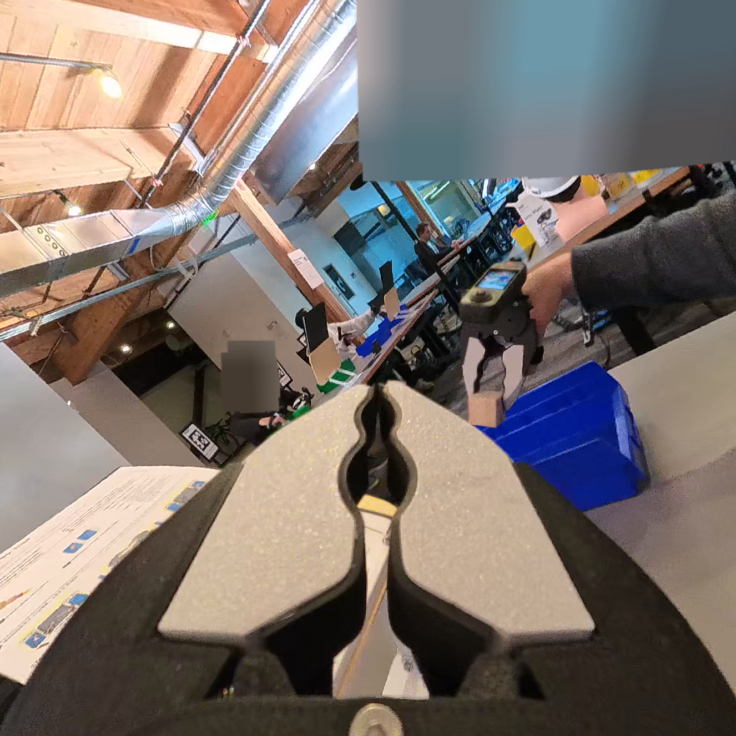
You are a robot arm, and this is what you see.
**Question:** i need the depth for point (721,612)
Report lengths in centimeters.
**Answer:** 34.6 cm

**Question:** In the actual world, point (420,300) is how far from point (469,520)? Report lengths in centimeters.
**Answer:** 465.9 cm

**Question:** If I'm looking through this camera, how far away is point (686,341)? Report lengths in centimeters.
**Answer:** 73.2 cm

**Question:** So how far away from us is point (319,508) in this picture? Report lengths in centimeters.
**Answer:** 8.0 cm

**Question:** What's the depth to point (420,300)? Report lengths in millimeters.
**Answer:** 4661 mm

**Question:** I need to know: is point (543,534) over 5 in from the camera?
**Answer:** nope

